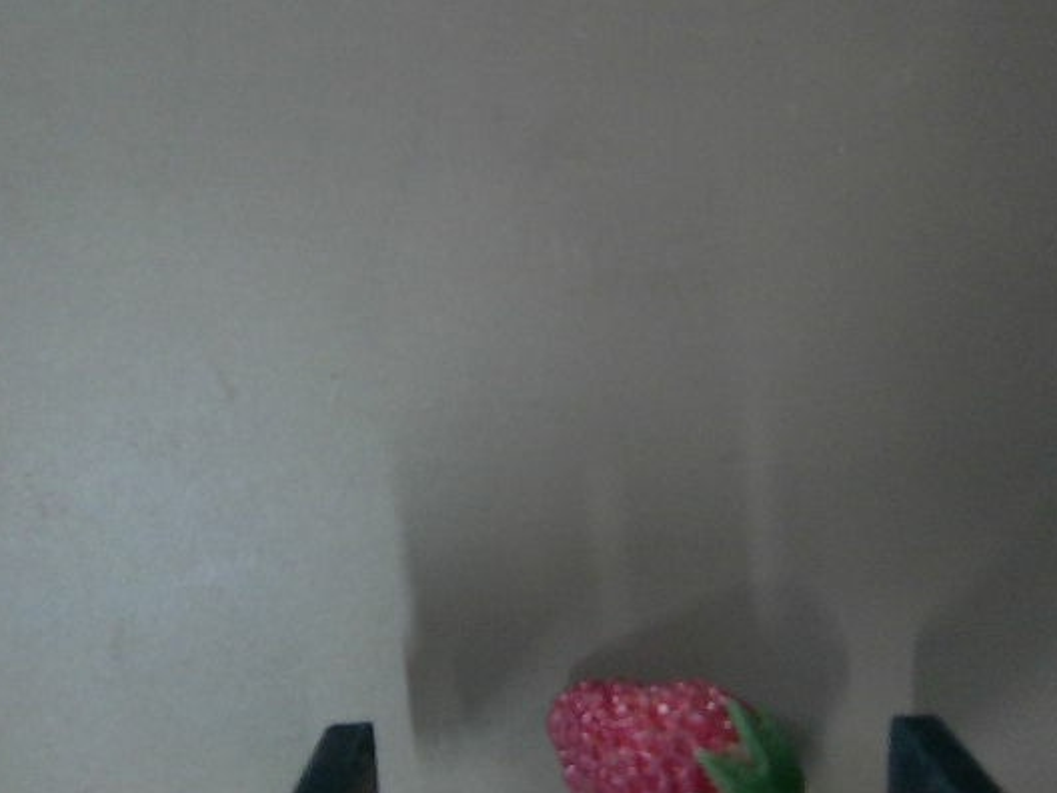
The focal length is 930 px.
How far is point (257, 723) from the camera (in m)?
0.157
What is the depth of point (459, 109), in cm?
13.8
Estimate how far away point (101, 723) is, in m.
0.158
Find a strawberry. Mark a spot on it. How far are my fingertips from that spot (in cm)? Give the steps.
Where the fingertips would meet: at (627, 750), depth ~ 16.0 cm
Strawberry: at (685, 783), depth ~ 13.5 cm
Forward = object depth - fingertip depth = 13.5 - 16.0 = -2.5 cm
Right of the fingertips ~ 0.6 cm
Down from the fingertips ~ -0.4 cm
Distance = sqrt(forward**2 + right**2 + down**2) = sqrt((-2.5)**2 + 0.6**2 + (-0.4)**2) = 2.6 cm
